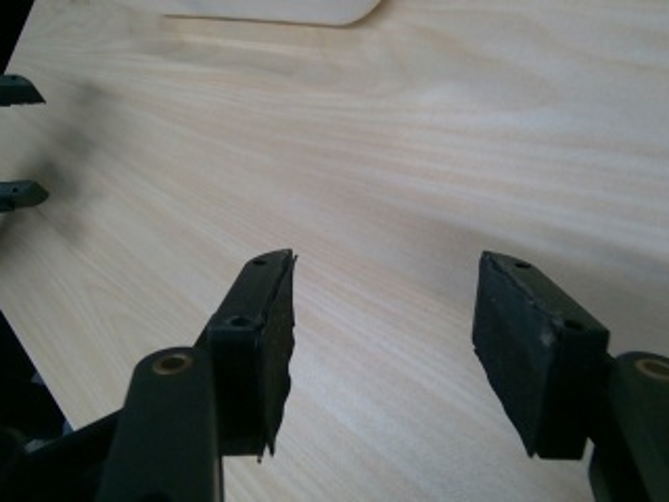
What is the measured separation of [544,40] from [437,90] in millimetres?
39

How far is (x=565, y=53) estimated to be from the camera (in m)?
0.146

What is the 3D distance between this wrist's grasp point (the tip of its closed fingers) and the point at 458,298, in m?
0.049

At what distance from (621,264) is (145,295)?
0.226 meters

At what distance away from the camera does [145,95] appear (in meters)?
0.305

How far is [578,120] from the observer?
139mm

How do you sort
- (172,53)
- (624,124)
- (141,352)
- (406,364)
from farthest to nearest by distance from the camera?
(172,53), (141,352), (406,364), (624,124)

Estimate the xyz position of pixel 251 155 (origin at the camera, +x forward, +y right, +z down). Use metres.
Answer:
(0.227, -0.041, -0.047)

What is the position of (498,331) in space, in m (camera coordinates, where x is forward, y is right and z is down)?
(0.089, 0.032, 0.016)

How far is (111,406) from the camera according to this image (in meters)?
0.249

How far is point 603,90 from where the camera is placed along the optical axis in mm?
137

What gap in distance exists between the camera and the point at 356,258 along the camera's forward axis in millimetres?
176

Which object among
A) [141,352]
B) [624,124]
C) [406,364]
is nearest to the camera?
[624,124]

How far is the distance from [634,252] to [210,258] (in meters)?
0.178

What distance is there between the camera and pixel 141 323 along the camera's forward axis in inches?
9.84

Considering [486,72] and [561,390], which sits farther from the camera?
[486,72]

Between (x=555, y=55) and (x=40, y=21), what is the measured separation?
20.95 inches

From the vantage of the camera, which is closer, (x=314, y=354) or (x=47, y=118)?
(x=314, y=354)

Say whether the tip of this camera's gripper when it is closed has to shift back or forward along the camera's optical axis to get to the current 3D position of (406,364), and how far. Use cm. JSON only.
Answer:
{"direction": "forward", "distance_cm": 4.2}

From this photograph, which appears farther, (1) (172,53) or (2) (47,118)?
(2) (47,118)

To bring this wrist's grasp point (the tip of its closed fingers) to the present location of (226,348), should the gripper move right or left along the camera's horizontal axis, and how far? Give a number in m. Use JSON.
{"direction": "left", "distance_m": 0.027}

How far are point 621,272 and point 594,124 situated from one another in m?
0.046

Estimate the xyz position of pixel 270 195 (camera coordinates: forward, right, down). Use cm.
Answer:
(21.2, -3.0, -2.6)

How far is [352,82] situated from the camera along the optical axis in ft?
0.650

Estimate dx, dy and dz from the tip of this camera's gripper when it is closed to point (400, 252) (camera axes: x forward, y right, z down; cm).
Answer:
(5.3, 1.4, -0.6)

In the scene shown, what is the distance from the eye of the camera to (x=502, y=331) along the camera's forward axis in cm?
8.6

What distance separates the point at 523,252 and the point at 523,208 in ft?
0.047
